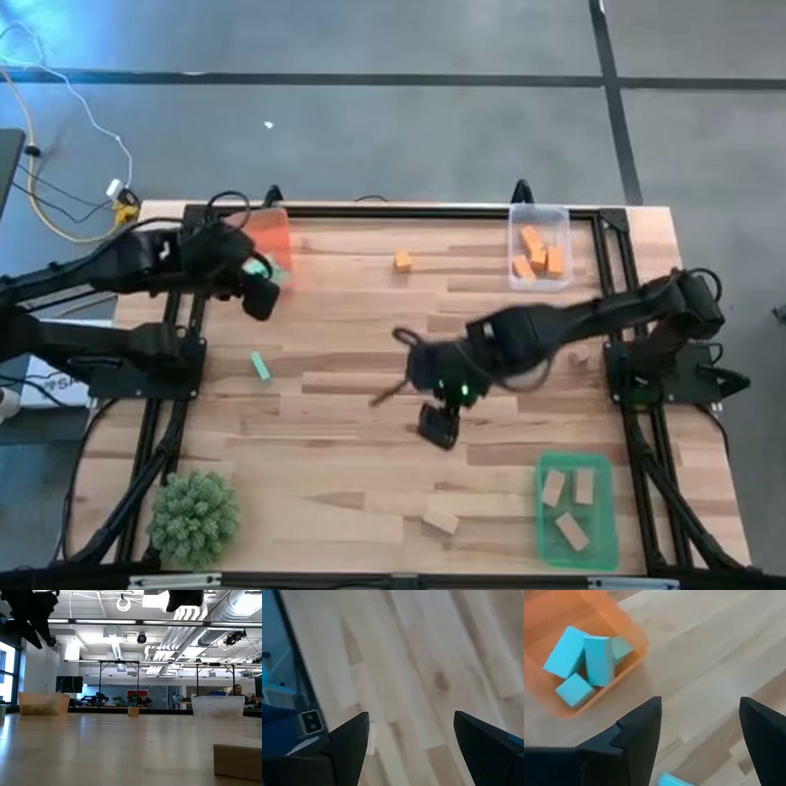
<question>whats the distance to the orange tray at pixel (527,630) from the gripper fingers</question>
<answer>The gap is 0.284m.</answer>
